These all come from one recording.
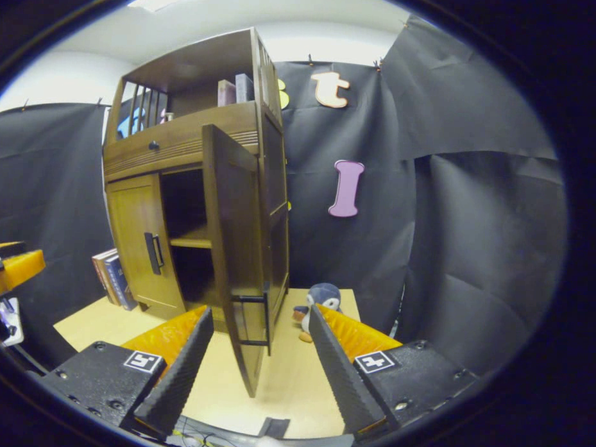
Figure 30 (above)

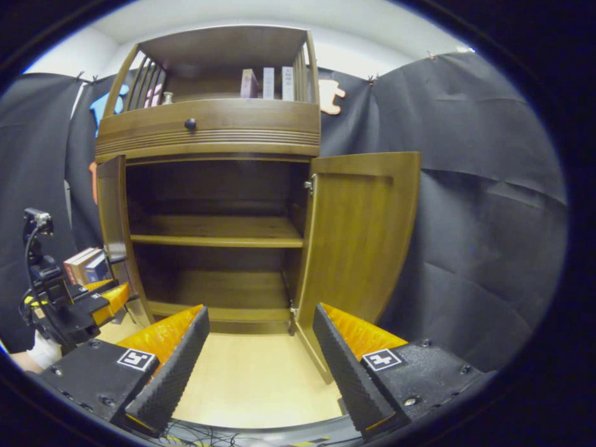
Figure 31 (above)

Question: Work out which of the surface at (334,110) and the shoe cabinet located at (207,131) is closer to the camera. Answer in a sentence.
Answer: The nearer to the camera, of the surface at (334,110) and the shoe cabinet located at (207,131), is the shoe cabinet located at (207,131).

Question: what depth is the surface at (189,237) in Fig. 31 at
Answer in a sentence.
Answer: The surface at (189,237) in Fig. 31 is at a depth of 479 millimeters.

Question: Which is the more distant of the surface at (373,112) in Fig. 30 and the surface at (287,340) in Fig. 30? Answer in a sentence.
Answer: Ranking the surface at (373,112) in Fig. 30 and the surface at (287,340) in Fig. 30 by depth, the farther comes out as the surface at (373,112) in Fig. 30.

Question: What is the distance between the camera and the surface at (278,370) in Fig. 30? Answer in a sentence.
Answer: The scene depth at the surface at (278,370) in Fig. 30 is 417 millimeters.

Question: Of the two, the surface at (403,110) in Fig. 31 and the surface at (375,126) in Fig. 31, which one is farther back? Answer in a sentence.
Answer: Measured from the camera, the farther of the surface at (403,110) in Fig. 31 and the surface at (375,126) in Fig. 31 is the surface at (375,126) in Fig. 31.

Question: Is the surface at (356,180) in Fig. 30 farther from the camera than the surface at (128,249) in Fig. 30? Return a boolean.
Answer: True

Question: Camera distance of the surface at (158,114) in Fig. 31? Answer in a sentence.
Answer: The depth of the surface at (158,114) in Fig. 31 is 325 millimeters.

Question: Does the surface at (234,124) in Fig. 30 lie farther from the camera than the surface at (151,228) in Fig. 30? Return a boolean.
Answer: False

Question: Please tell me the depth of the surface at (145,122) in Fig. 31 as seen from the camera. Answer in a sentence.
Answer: The surface at (145,122) in Fig. 31 is at a depth of 320 millimeters.

